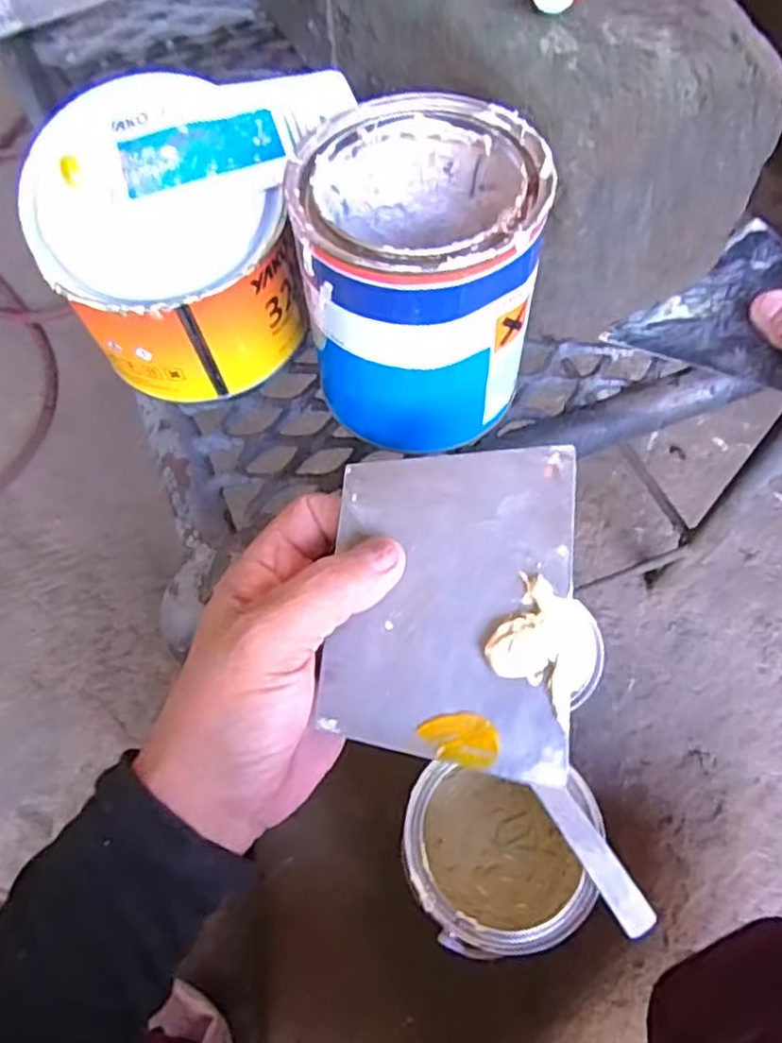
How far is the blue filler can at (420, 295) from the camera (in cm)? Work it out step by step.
Endpoints: (425, 91), (425, 454)
Real size ~ 17.0 cm
Size in the image = 454 - 91 = 363 px
Focal length ~ 690 px
Depth = focal length * real size / size in the image = 690 * 17.0 / 363 = 32.3 cm
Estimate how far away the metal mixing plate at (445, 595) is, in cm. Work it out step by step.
Endpoints: (520, 449), (520, 784)
Real size ~ 12.3 cm
Size in the image = 784 - 449 = 335 px
Depth = focal length * real size / size in the image = 690 * 12.3 / 335 = 25.3 cm
